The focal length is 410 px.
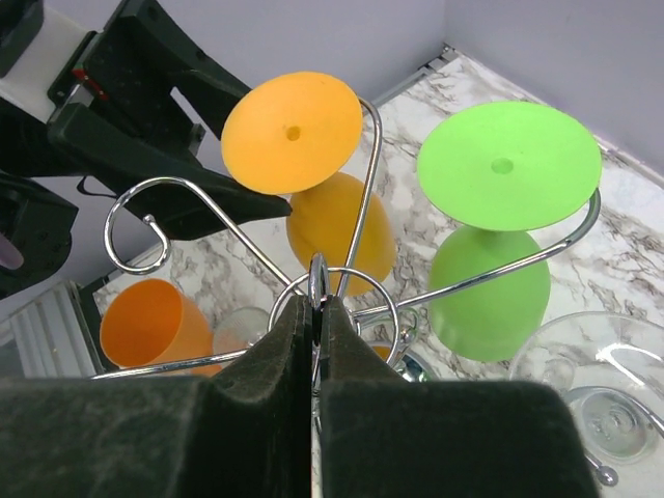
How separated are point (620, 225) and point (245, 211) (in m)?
0.483

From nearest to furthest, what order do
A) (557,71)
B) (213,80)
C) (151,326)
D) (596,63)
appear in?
(213,80) < (151,326) < (596,63) < (557,71)

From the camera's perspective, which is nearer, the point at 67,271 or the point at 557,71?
the point at 557,71

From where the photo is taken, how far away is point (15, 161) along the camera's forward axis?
253 millimetres

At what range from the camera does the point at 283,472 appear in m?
0.063

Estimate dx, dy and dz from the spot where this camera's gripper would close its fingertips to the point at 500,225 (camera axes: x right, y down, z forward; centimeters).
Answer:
(7.1, -3.0, 1.2)

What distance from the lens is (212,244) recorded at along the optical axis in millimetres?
596

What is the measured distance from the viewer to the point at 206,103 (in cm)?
25.8

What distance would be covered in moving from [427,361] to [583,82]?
0.427m

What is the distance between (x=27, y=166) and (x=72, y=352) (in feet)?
1.302

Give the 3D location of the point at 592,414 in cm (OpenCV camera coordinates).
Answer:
(26.5, 16.7, 41.4)

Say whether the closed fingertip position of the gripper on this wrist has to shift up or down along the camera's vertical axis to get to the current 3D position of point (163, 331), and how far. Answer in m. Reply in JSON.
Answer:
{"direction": "down", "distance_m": 0.065}

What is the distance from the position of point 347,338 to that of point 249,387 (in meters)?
0.034

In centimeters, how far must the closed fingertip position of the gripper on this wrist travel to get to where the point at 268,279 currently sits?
41.3

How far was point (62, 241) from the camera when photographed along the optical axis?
0.270m

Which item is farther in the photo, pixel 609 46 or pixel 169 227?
pixel 609 46

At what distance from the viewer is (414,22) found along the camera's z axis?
0.652 m

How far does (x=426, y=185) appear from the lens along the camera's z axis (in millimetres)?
180

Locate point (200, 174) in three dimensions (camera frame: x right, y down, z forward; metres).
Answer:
(-0.073, -0.042, 0.221)

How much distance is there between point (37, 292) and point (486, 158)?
67.2cm

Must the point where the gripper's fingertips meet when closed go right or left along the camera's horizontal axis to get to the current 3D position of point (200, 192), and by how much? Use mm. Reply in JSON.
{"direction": "left", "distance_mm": 66}

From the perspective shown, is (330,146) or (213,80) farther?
(213,80)

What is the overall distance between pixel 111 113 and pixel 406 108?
1.677 ft

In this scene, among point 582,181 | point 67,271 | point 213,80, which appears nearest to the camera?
point 582,181

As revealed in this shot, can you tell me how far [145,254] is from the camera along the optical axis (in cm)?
62.0

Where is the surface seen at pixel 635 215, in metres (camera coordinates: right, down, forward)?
(0.375, -0.046, 0.501)

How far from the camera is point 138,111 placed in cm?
23.0
